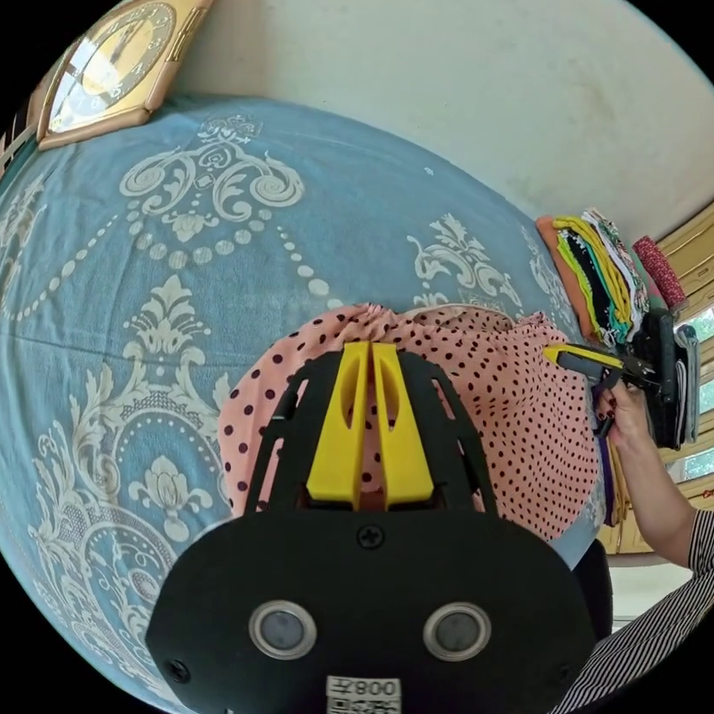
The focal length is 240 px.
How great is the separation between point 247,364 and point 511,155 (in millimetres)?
965

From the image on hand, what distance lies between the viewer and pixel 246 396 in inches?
7.14

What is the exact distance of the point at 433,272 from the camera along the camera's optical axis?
349 millimetres

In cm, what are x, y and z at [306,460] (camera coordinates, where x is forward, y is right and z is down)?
(7.0, -1.6, 3.2)

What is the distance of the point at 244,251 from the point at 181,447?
0.683ft

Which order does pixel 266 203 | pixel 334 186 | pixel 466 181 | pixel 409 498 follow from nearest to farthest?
pixel 409 498 < pixel 266 203 < pixel 334 186 < pixel 466 181

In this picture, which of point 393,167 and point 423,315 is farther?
point 393,167

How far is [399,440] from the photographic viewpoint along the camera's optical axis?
7.6 centimetres

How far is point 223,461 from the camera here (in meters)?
0.166

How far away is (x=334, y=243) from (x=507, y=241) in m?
0.523

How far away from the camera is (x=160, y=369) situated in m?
0.175

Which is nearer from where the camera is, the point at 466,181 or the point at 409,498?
the point at 409,498

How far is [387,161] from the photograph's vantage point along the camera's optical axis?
0.414 metres

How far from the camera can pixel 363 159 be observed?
384 millimetres

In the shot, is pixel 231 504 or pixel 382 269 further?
pixel 382 269

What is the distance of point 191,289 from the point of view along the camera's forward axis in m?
0.206

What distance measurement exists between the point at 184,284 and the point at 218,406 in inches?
5.05

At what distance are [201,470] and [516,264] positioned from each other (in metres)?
0.715

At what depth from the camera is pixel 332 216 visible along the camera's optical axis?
306 mm

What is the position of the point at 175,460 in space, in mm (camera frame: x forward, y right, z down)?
(158, -152, 86)

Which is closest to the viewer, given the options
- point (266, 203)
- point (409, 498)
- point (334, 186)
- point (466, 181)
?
point (409, 498)

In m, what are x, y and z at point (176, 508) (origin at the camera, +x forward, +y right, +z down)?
(0.144, -0.151, 0.125)

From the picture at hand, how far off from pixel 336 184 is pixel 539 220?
0.902 meters
